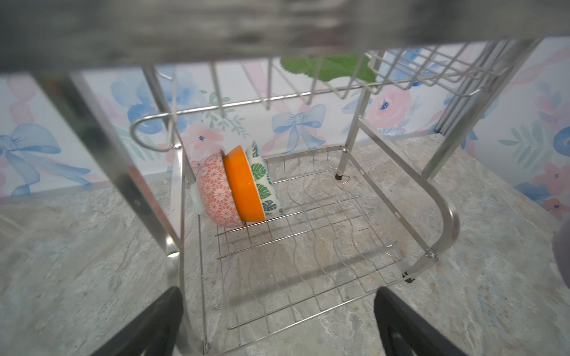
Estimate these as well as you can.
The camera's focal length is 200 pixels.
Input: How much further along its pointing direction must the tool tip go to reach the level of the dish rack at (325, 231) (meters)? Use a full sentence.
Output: Measured along the approach axis, the fingertips are short of the dish rack at (325, 231) by 0.239m.
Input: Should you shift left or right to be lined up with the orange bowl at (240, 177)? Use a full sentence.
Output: The side of the gripper that the orange bowl at (240, 177) is on is the left.
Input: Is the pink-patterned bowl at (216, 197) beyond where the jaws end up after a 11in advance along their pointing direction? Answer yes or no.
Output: no
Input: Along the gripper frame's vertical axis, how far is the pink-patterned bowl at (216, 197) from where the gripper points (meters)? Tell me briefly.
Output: Shift 0.044m down.
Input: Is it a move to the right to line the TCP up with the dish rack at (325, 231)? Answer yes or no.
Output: yes
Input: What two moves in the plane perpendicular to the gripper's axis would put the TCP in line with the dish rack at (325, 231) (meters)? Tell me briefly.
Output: Move 0.089m right and 0.162m down.
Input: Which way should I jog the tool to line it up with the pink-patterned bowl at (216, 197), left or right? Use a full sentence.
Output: To line up with the pink-patterned bowl at (216, 197), the gripper must shift left.
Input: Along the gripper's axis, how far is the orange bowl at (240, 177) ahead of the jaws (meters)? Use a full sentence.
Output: Looking down the gripper's axis, the fingertips are behind the orange bowl at (240, 177) by 0.179m.
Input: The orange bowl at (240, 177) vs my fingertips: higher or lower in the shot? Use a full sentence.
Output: In the shot, the orange bowl at (240, 177) appears higher than the fingertips.
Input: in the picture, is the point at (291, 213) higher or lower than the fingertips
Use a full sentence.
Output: In the picture, the point at (291, 213) appears higher than the fingertips.
